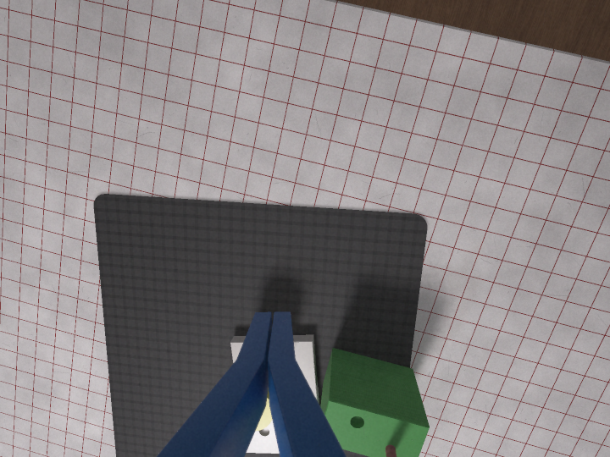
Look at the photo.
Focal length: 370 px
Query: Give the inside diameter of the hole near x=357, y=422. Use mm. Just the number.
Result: 9
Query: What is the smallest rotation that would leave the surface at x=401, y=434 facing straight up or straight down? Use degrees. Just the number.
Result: 0
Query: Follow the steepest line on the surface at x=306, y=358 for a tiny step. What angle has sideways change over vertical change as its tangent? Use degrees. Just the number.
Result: 90
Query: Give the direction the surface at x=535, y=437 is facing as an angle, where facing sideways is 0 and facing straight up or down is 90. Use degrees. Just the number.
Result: 90
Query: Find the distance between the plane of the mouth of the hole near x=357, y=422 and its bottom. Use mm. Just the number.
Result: 5
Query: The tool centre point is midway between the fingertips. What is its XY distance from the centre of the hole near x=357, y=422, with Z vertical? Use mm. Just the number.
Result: 121
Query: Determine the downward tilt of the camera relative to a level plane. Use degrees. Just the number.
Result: 75
